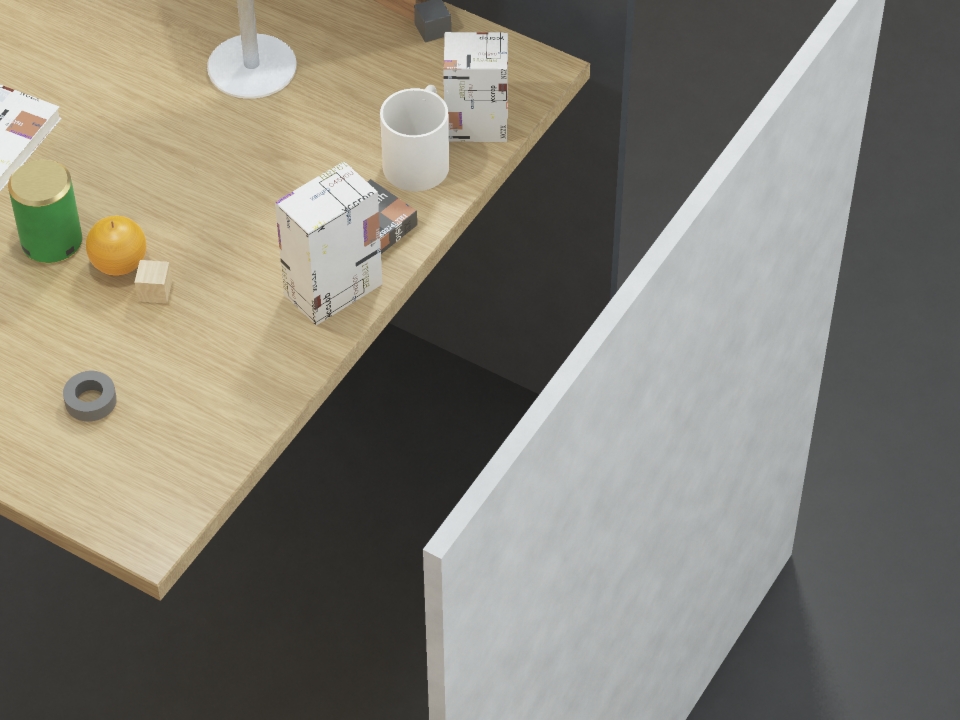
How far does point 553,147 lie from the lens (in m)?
3.466

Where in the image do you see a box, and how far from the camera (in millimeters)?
(476,86), 3015 millimeters

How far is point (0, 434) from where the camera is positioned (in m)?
2.808

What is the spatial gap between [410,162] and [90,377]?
1.558ft

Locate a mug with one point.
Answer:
(415, 139)

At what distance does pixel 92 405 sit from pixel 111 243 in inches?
8.36

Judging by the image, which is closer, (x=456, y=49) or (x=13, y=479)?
(x=13, y=479)

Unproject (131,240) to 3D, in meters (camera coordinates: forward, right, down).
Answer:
(2.915, -0.410, -0.141)

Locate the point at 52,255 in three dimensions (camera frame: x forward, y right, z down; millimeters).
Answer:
(2953, -510, -125)

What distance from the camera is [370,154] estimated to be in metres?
3.079

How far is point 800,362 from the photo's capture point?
10.622ft

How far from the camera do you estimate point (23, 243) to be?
2954mm

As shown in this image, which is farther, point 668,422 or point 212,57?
point 212,57

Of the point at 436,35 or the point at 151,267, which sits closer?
the point at 151,267

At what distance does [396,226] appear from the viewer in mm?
2968

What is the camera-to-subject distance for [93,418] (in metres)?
2.816

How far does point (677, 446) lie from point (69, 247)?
2.500 ft

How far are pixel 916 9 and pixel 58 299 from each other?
2077mm

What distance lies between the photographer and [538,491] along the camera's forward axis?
2454 mm
